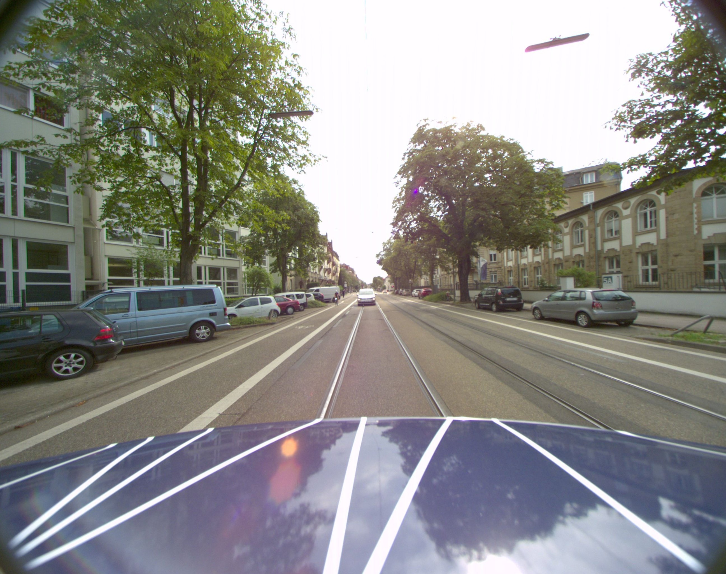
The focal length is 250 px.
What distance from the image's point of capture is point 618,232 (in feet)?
64.5

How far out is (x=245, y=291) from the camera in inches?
1227

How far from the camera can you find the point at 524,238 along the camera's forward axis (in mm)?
16660

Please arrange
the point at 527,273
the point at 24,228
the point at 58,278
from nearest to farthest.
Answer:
the point at 24,228
the point at 58,278
the point at 527,273

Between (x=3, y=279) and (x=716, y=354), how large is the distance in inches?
920

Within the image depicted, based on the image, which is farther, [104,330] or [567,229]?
[567,229]

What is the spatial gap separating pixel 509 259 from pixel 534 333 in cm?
2929

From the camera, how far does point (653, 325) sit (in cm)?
931

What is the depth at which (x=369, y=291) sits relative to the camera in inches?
1077

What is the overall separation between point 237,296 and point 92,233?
11.5 metres

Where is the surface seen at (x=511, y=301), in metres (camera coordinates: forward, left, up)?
(15.38, -8.87, -0.70)

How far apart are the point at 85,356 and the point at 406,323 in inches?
405

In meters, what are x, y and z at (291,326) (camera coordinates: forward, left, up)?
(12.87, 3.67, -1.84)

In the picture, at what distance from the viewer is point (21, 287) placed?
1089 centimetres

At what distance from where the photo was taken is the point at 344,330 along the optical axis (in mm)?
10758

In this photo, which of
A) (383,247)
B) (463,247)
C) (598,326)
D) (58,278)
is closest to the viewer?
(598,326)

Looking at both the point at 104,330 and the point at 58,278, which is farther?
the point at 58,278

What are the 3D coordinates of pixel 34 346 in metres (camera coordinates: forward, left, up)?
(4.87, 6.30, -1.08)

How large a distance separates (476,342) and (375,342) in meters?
3.05

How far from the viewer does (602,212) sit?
20433 millimetres

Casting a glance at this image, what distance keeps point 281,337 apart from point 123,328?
14.7 ft

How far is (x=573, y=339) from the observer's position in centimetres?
792

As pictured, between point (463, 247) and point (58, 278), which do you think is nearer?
point (58, 278)
